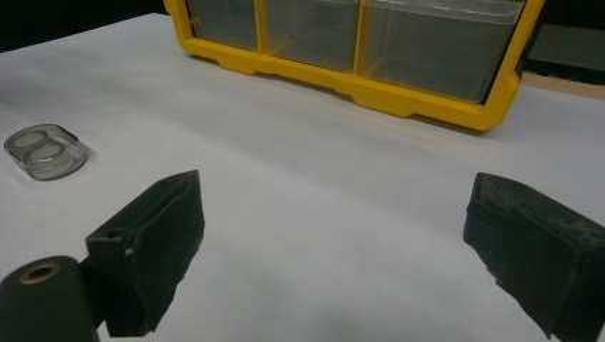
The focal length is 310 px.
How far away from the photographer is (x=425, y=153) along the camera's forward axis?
0.255m

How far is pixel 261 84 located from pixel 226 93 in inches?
1.68

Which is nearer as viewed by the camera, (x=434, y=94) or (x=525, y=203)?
(x=525, y=203)

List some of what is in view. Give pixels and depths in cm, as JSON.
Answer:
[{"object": "organizer", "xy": [398, 70], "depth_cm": 28.6}, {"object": "case", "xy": [44, 151], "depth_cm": 23.4}]

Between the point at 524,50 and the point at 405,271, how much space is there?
196 millimetres

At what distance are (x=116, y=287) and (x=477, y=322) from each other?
162mm

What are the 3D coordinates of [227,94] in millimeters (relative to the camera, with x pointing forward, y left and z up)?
(339, 81, 84)

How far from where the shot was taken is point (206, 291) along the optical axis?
168mm

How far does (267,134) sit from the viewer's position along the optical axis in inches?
11.03

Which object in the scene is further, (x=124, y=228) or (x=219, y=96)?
(x=219, y=96)

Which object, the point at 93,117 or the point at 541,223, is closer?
the point at 541,223

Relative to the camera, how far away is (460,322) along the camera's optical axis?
152 mm

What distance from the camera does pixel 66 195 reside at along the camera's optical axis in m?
0.225

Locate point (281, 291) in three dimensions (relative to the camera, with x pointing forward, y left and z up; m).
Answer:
(0.167, 0.011, -0.065)

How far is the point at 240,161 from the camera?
251mm

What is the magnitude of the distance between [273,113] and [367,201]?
0.466 feet

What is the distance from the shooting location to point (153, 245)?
0.067 metres

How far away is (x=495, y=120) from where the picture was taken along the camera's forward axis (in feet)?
0.826
